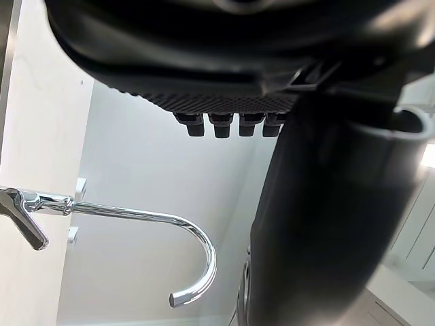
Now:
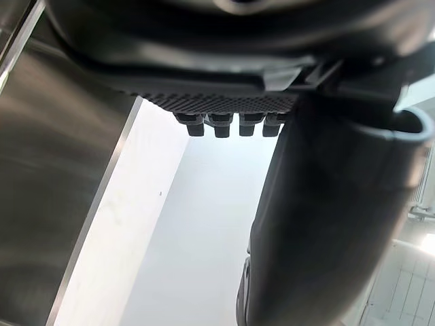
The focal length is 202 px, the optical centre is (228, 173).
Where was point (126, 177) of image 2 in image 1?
[39, 46]
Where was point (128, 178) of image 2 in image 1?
[41, 49]
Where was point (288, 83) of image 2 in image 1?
on the gripper
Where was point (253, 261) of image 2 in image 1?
on the gripper
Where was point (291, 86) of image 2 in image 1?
on the gripper
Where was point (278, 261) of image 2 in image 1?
on the gripper
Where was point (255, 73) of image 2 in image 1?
on the gripper
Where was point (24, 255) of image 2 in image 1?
out of view
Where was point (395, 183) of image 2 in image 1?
on the gripper
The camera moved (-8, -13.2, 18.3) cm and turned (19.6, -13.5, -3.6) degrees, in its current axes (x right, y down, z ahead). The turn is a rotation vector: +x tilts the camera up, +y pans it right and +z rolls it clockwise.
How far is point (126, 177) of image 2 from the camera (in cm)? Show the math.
In image 1: (39, 46)
Lens distortion: too large to triangulate
Estimated depth ≈ 40.1 cm
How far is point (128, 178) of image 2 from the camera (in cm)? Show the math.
In image 1: (41, 49)
Lens distortion: too large to triangulate
Estimated depth ≈ 41.8 cm
